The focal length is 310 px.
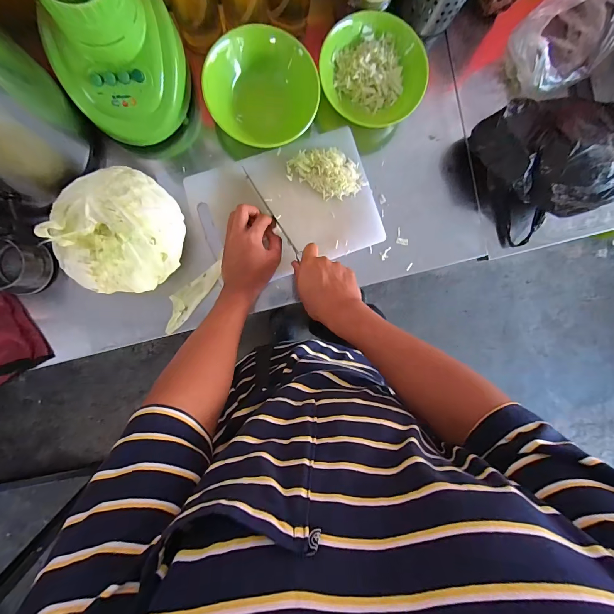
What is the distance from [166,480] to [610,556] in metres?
0.315

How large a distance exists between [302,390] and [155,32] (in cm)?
50.8

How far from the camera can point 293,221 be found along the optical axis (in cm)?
53.3

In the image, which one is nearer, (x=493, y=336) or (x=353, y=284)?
(x=353, y=284)

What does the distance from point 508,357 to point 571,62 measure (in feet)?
4.041

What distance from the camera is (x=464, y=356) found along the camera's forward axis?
1.433 metres

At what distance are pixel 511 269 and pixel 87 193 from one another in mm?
1511

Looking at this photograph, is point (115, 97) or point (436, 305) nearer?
point (115, 97)

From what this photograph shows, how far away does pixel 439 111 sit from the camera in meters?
0.549

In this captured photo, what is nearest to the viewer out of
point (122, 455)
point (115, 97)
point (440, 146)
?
point (122, 455)

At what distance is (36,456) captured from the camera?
1.230 metres

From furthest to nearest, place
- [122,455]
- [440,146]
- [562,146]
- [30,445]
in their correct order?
1. [30,445]
2. [440,146]
3. [562,146]
4. [122,455]

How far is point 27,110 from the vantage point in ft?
1.259

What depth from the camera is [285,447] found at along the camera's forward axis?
28.2 cm

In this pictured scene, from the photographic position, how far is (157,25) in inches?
15.99

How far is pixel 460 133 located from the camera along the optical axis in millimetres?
555

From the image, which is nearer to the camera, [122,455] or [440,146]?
[122,455]

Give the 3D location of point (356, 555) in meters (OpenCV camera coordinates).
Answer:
(0.030, 0.150, 0.187)

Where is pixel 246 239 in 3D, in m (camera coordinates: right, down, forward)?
(-0.090, -0.101, 0.457)

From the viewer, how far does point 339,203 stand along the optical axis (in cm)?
53.7

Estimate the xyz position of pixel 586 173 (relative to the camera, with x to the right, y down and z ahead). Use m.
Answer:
(0.425, -0.203, 0.467)

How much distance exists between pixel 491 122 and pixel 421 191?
139 millimetres

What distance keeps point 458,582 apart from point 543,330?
161.0cm
